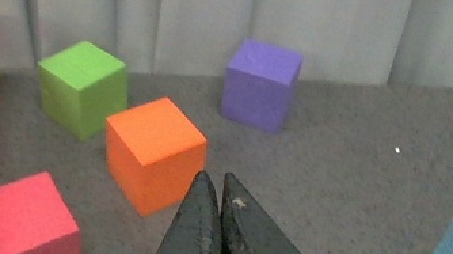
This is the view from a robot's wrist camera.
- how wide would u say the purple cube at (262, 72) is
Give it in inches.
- About 2.6 in, judging by the image.
